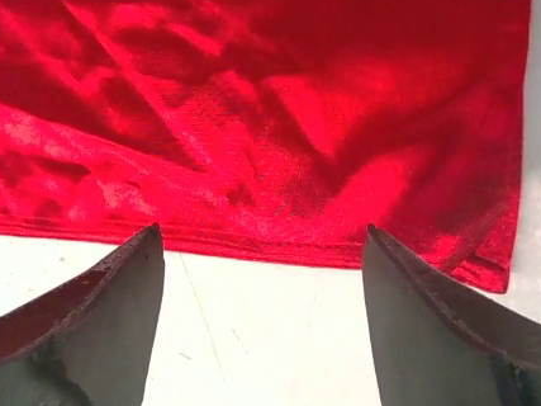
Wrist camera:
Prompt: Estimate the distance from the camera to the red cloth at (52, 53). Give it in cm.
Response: Roughly 20.3 centimeters.

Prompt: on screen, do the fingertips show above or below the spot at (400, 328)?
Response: The fingertips appear above the spot at (400, 328) in the shot.

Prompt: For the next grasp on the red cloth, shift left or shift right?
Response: I'd say left.

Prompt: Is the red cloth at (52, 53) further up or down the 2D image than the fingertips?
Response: The red cloth at (52, 53) is further up in the 2D image.

